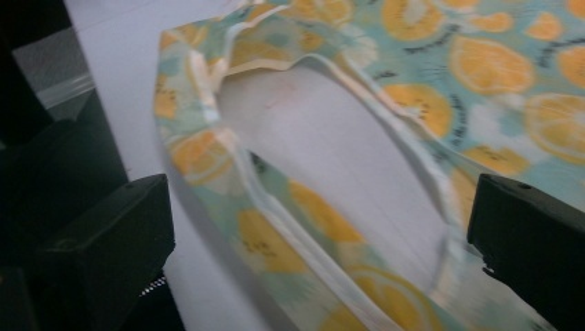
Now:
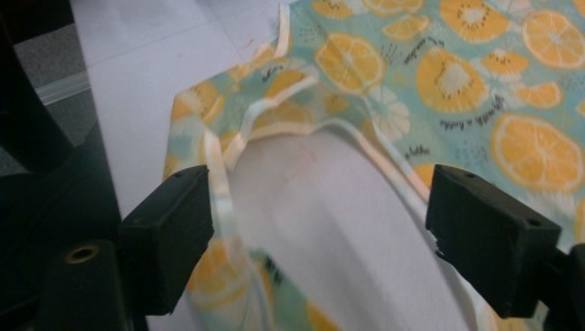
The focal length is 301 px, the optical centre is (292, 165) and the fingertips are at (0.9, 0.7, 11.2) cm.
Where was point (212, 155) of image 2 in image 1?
[198, 69]
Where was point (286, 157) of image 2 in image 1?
[266, 90]
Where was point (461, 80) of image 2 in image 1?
[421, 12]
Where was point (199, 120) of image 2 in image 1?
[185, 44]
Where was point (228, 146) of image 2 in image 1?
[212, 70]
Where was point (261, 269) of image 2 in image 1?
[248, 160]
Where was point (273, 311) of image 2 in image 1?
[261, 185]
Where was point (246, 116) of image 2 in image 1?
[226, 36]
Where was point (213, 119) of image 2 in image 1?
[197, 45]
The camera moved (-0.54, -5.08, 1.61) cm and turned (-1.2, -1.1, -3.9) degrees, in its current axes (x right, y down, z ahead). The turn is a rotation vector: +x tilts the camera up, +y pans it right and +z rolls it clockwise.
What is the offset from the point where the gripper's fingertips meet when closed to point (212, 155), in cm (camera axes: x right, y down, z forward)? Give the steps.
Match in image 1: (198, 69)
Lens distortion: small
Without the rotation = (198, 69) rotated by (1.2, 1.1, 3.9) degrees = (211, 57)
Shift in y = 57 - 155 = -98 px
Pixels from centre = 57 - 165 = -108 px
Depth = (focal length × move down - pixels from centre × move ahead) / shift = (301 × (-5.08) - (-108) × 1.61) / (-98) = (-1529.08 - (-173.88)) / (-98) = -1355.2 / (-98) = 13.8 cm
Right of the camera = (x - centre x) × depth / focal length = (212 - 292) × 13.8 / 301 = -3.7 cm
Down from the camera = (y - centre y) × depth / focal length = (155 - 165) × 13.8 / 301 = -0.5 cm
From the fingertips = (right, down, depth) - fingertips = (-3.7, -0.5, 13.8) - (0.9, 0.7, 11.2) = (-4.6, -1.2, 2.6) cm
Between the fingers? no
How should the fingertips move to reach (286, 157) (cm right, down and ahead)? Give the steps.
Match in image 1: (266, 90)
Lens distortion: small
Without the rotation = (266, 90) rotated by (1.2, 1.1, 3.9) degrees = (277, 82)
Shift in y = 82 - 157 = -75 px
Pixels from centre = 82 - 165 = -83 px
Depth = (focal length × move down - pixels from centre × move ahead) / shift = (301 × (-5.08) - (-83) × 1.61) / (-75) = (-1529.08 - (-133.63)) / (-75) = -1395.45 / (-75) = 18.6 cm
Right of the camera = (x - centre x) × depth / focal length = (286 - 292) × 18.6 / 301 = -0.4 cm
Down from the camera = (y - centre y) × depth / focal length = (157 - 165) × 18.6 / 301 = -0.5 cm
From the fingertips = (right, down, depth) - fingertips = (-0.4, -0.5, 18.6) - (0.9, 0.7, 11.2) = (-1.3, -1.2, 7.4) cm
Between the fingers? no
